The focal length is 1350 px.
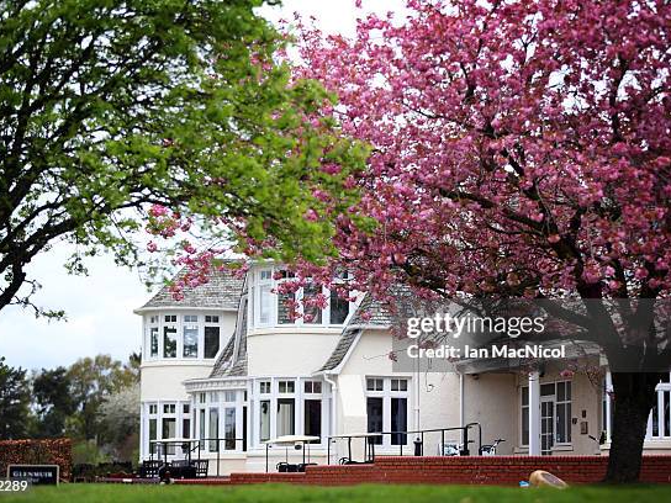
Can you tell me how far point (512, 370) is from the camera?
34.4 meters

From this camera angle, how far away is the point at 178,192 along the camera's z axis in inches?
781

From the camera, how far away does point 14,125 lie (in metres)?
20.4

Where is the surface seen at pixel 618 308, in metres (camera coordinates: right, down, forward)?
(4.50, 0.91, 21.55)

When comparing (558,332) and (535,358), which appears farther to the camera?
(535,358)

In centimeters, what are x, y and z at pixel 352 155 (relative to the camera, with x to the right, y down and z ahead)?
(24, -137, 1944)

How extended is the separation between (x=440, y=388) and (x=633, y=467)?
644 inches

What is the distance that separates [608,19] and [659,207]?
2.72m

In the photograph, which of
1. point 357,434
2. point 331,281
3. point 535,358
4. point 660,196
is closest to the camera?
point 660,196

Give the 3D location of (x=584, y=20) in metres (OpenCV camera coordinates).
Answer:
(3.52, -3.28, 19.23)

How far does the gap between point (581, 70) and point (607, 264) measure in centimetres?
290

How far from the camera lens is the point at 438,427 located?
3731 centimetres

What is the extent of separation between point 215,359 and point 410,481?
2161cm

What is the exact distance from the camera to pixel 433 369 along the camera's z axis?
36711 mm

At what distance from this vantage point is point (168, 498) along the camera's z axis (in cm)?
1544

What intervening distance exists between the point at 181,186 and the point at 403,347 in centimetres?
1634

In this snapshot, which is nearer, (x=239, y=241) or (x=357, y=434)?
(x=239, y=241)

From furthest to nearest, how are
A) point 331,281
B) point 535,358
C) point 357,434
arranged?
point 357,434, point 535,358, point 331,281

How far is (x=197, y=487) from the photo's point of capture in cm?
1742

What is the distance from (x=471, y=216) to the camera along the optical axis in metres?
21.9

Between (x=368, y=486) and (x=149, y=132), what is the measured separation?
7.01 metres

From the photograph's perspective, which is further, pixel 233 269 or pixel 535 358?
pixel 535 358

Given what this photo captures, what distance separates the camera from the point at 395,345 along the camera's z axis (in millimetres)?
36046
